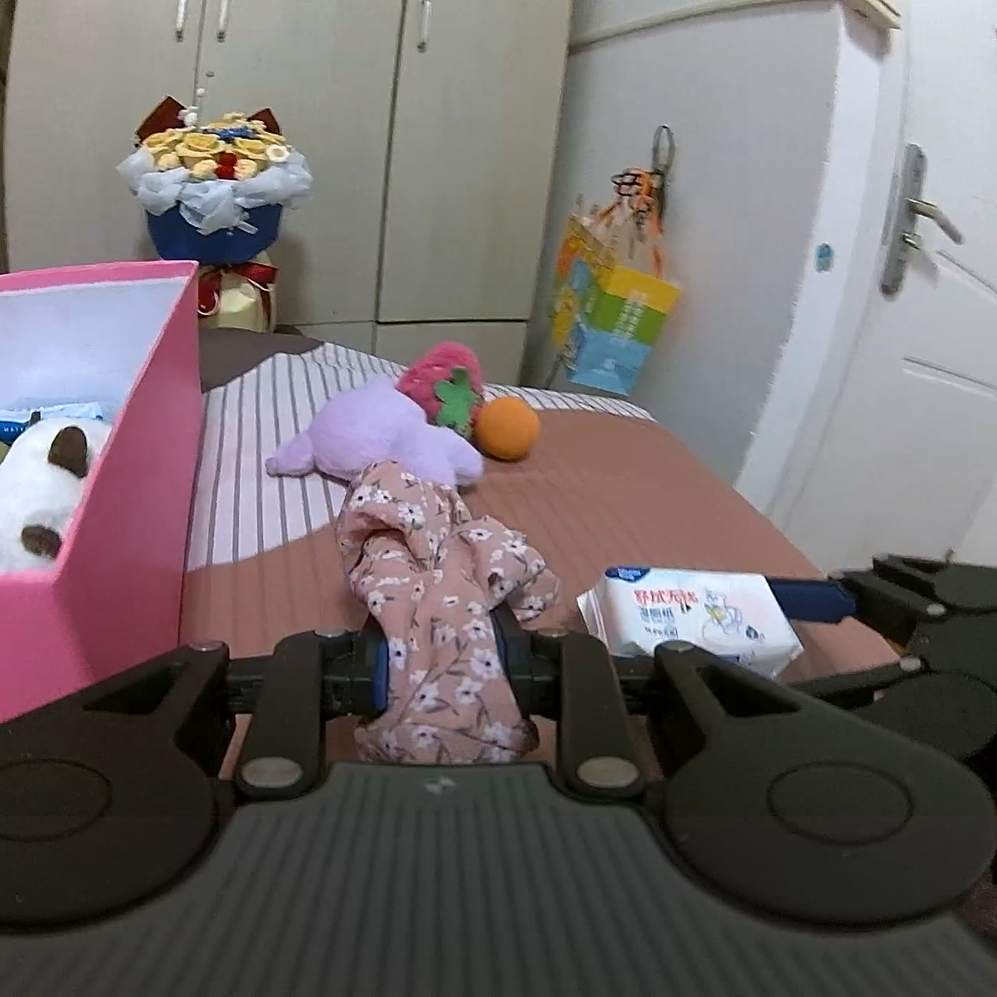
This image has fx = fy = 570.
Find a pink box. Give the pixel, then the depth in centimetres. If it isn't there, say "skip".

(8, 630), 8.7 cm

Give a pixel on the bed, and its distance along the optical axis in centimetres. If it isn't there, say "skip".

(622, 491), 36.0 cm

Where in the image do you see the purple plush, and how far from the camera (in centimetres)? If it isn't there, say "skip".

(376, 445), 30.8 cm

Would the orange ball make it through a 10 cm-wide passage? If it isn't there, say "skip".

yep

